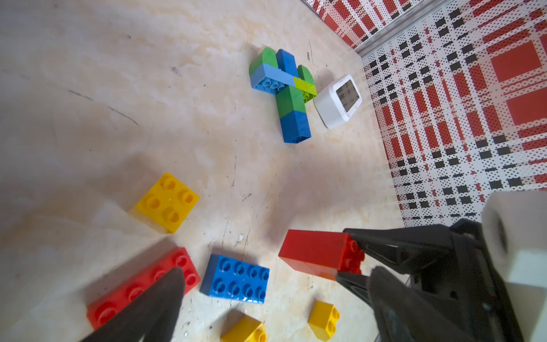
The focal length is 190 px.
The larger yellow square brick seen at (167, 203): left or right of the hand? left
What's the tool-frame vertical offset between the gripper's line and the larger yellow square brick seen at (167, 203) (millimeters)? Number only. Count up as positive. 4
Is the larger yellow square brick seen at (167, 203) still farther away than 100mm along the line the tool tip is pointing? No.
